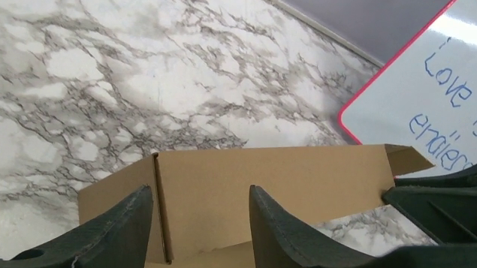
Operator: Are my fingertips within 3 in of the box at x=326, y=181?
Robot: no
